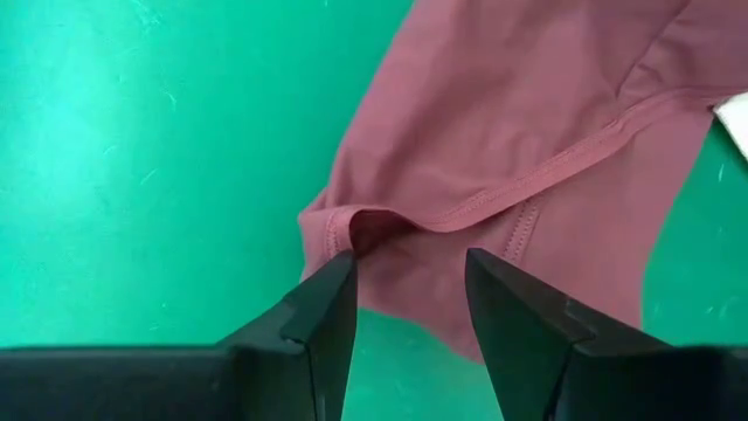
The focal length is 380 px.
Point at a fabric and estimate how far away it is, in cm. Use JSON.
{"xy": [518, 152], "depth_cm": 12.3}
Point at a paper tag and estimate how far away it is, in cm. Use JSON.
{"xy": [731, 111], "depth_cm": 12.3}
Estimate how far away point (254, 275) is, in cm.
13.4
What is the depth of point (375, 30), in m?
0.130
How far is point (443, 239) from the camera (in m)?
0.125
